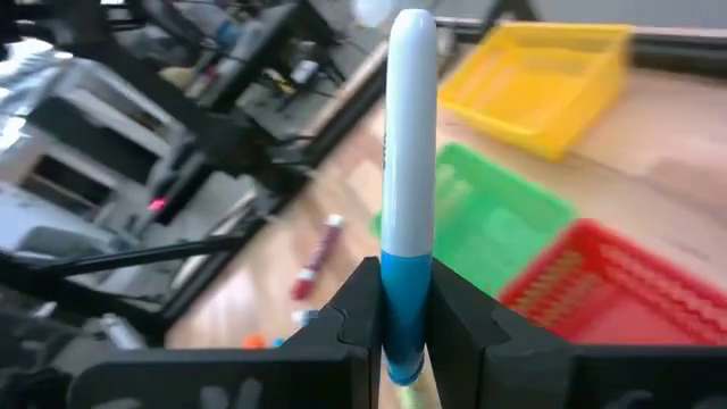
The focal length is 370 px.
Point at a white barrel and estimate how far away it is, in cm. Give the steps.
Location: (410, 125)
Opposite edges: (386, 132), (435, 133)
Size in the image = sqrt((435 - 386)**2 + (133 - 132)**2) = 49 px
Real size ~ 1.0 cm
Depth = focal length * real size / size in the image = 370 * 1.0 / 49 = 7.6 cm
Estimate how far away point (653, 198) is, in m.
0.259
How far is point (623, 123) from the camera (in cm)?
30.6
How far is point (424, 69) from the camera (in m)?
0.072
